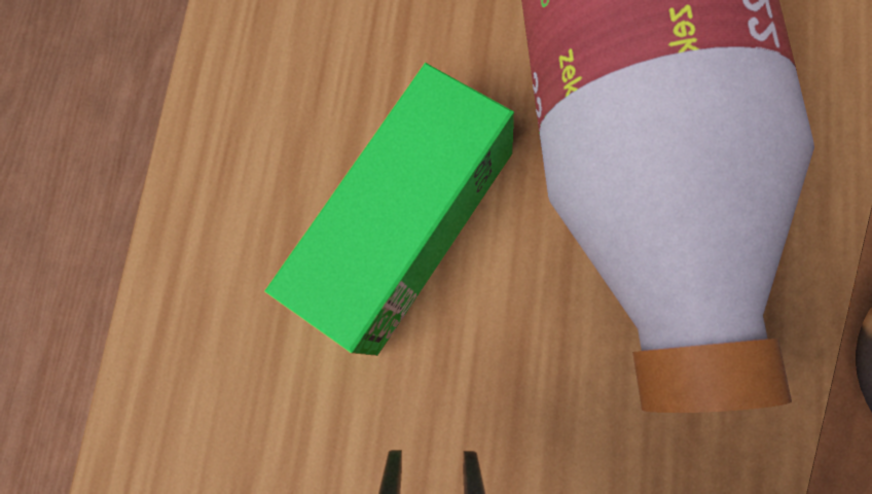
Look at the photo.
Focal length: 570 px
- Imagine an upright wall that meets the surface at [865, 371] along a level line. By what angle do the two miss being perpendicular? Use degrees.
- 79°
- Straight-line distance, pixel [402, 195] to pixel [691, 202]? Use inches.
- 2.6 inches
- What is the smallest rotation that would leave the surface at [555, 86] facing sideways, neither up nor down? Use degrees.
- 28°
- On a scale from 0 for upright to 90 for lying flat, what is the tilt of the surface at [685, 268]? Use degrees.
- 59°
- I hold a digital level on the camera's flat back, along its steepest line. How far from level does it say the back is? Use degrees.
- 14°
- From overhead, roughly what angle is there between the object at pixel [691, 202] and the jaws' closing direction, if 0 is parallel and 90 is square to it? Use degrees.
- 84°
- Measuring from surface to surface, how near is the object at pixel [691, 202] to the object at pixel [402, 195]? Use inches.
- 0.2 inches
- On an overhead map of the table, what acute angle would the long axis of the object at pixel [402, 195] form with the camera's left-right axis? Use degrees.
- 56°
